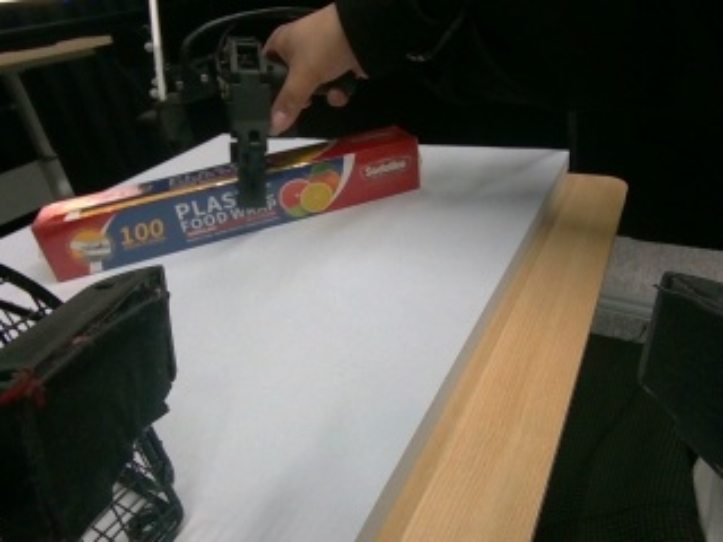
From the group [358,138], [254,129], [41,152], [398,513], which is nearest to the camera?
[398,513]

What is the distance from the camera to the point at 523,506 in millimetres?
220

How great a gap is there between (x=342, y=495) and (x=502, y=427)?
0.095 metres

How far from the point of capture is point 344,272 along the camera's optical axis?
37.4 centimetres

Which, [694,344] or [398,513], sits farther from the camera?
[398,513]

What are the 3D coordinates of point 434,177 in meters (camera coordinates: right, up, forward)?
(0.077, 0.099, 0.517)

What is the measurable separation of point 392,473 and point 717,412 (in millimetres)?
168

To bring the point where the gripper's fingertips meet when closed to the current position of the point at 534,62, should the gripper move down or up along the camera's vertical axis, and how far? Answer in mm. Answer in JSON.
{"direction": "up", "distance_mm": 159}

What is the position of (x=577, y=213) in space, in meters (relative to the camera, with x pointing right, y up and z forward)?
(0.197, 0.053, 0.446)

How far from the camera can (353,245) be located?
0.410 m

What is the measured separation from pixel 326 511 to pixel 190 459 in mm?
77

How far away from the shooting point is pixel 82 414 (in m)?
0.065

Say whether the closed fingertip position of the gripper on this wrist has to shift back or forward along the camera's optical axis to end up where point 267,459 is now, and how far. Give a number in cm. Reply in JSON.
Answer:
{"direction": "forward", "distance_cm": 12.2}

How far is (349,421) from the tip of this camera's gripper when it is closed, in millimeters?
153

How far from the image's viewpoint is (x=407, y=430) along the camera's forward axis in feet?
0.788

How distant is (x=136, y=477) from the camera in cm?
22.4

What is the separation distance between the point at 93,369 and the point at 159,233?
0.389 meters

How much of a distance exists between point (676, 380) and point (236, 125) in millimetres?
368

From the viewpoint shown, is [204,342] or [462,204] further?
[462,204]

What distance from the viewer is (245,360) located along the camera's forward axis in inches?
11.83

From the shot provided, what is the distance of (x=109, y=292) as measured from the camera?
0.080m

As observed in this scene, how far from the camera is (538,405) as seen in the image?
0.267m

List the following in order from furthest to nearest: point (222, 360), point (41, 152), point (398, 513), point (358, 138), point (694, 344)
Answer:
1. point (41, 152)
2. point (358, 138)
3. point (222, 360)
4. point (398, 513)
5. point (694, 344)

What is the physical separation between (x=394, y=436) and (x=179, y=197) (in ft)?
0.951

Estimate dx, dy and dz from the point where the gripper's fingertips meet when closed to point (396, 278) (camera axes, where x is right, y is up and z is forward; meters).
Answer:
(0.016, 0.002, 0.244)

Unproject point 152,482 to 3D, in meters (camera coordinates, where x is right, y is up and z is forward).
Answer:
(-0.094, -0.095, 0.219)
